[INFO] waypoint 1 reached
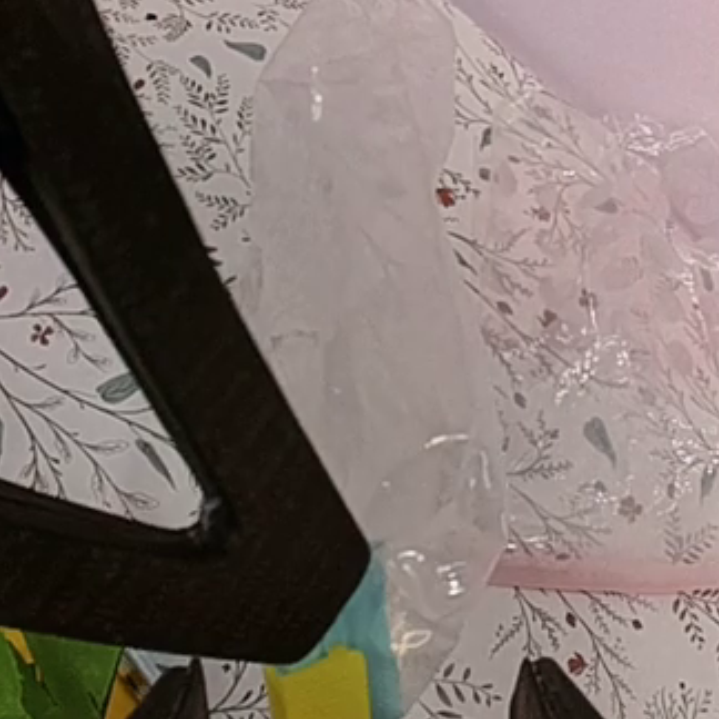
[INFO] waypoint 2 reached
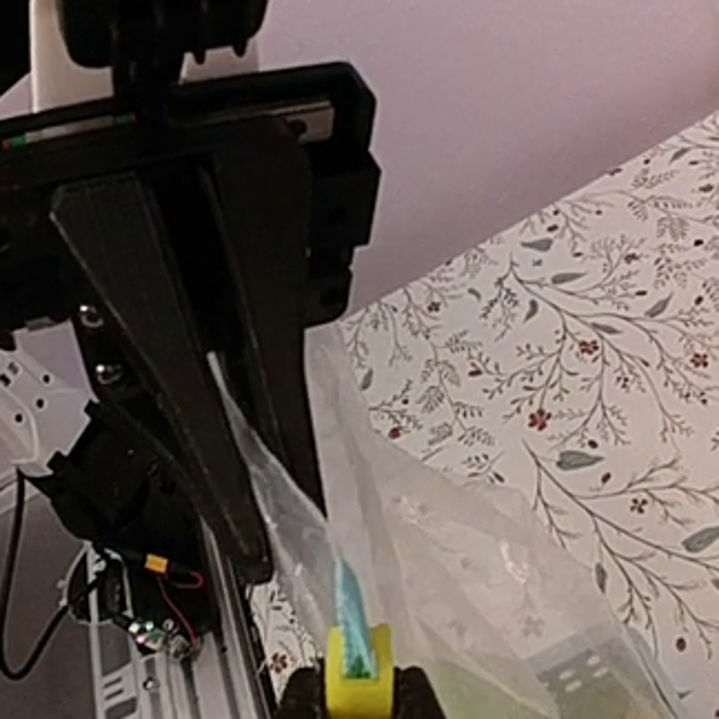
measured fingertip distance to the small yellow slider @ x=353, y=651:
0.9 cm
